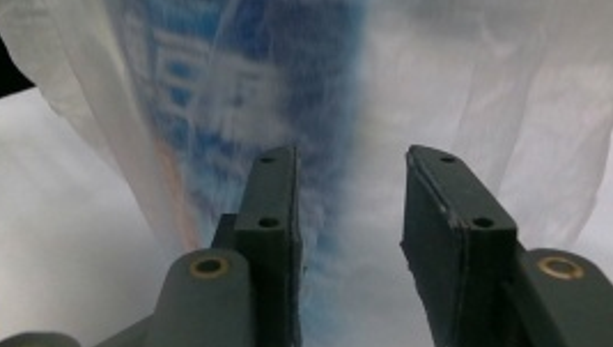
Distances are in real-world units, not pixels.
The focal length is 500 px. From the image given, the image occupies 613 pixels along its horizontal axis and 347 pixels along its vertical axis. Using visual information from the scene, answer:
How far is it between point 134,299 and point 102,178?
5.98 inches

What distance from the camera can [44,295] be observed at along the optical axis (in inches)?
12.70

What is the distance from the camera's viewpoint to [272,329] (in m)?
0.079

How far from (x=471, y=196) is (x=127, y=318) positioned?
0.874ft

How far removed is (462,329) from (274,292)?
1.12 inches

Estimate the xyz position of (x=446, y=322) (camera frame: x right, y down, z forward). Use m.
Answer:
(0.021, 0.023, 0.077)

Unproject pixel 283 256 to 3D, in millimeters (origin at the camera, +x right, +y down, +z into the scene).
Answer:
(-3, 12, 76)

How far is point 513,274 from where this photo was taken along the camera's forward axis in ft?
0.227

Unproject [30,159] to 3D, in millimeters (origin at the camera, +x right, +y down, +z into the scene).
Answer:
(-256, -13, 462)

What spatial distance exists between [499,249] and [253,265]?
36mm

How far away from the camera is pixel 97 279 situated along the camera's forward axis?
0.327 m

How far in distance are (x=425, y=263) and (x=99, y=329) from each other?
10.23 inches

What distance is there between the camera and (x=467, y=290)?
7.2 centimetres

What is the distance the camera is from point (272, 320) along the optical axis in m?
0.078

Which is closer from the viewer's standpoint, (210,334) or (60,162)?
(210,334)

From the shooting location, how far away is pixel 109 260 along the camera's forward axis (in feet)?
1.116

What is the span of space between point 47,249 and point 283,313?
0.335 m

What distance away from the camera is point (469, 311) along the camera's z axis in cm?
7.3

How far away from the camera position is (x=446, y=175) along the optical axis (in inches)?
3.54
